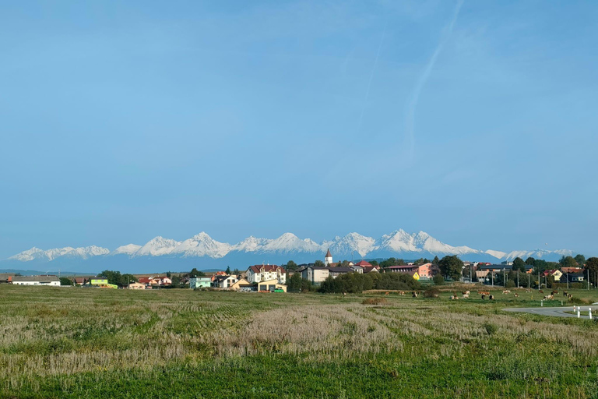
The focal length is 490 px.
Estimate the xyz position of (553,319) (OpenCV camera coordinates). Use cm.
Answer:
(2211, 1039, 4297)

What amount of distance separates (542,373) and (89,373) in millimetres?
16319

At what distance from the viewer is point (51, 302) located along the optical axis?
62375 mm

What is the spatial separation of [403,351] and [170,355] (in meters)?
10.4

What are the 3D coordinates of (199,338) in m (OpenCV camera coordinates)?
(-5.43, 7.60, 27.03)

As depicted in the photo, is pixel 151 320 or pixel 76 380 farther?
pixel 151 320

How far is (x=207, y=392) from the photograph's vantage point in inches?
598

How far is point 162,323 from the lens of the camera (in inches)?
1453

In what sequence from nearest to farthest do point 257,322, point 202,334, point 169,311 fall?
point 202,334 < point 257,322 < point 169,311

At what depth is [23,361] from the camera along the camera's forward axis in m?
19.8

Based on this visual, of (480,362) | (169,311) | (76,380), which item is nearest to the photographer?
(76,380)

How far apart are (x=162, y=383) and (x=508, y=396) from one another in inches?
430

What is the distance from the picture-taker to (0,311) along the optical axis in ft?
147

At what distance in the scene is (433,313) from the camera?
48.4 meters

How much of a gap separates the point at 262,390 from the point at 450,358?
956 cm

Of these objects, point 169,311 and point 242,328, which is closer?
point 242,328

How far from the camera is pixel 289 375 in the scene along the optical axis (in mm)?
17406

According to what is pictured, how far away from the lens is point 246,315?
45094mm

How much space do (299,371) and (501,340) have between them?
554 inches

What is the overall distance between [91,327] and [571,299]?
238ft

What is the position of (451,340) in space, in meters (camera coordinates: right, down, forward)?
(8.16, 7.54, 26.50)

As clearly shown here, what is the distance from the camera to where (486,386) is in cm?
1594
